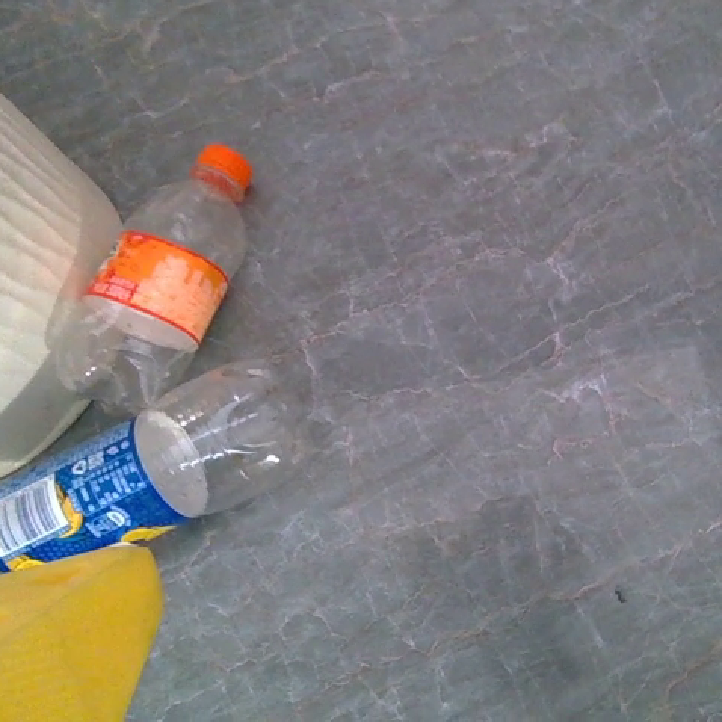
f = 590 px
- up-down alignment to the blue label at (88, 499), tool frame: down by 9.7 centimeters
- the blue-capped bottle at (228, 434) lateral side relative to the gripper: left
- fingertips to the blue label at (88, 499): 23.0 centimeters
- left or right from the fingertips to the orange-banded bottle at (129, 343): left
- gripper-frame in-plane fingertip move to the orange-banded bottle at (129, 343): left by 15.7 centimeters, then down by 4.7 centimeters
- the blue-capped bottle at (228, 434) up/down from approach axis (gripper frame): down by 7.9 centimeters
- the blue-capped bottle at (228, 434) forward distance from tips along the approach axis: 15.9 centimeters
